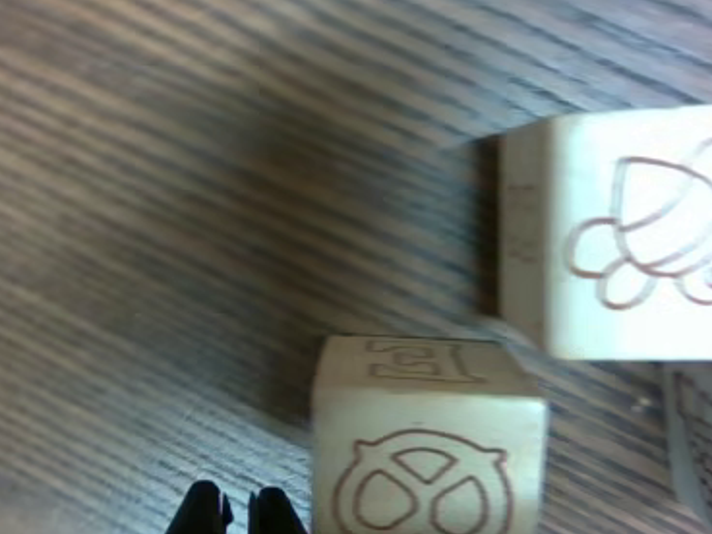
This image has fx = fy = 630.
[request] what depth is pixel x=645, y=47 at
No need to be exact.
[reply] about 11 centimeters
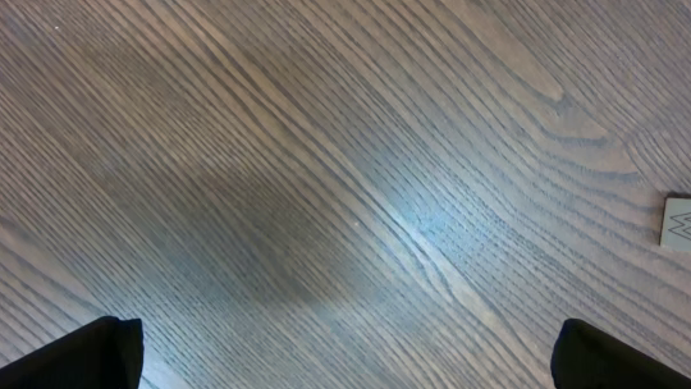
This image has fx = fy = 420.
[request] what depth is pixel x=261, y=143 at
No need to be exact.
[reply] about 24 centimeters
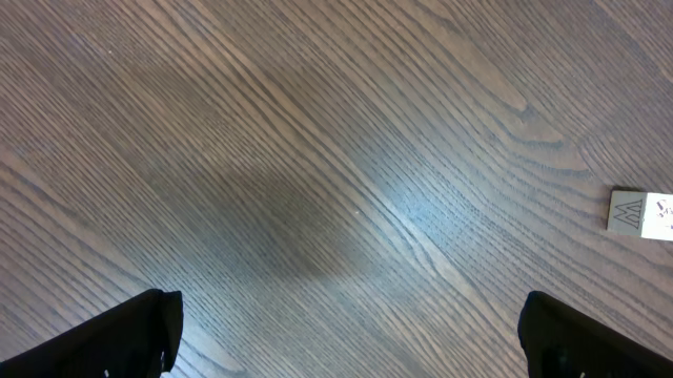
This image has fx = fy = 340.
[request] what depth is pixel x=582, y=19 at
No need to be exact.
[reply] about 25 centimeters
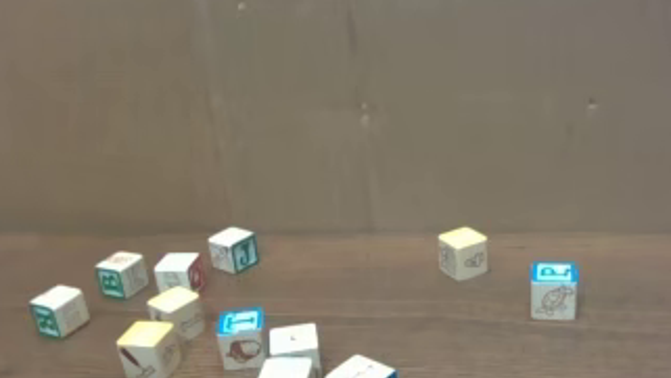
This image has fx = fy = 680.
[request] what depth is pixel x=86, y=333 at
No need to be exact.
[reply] about 53 centimeters
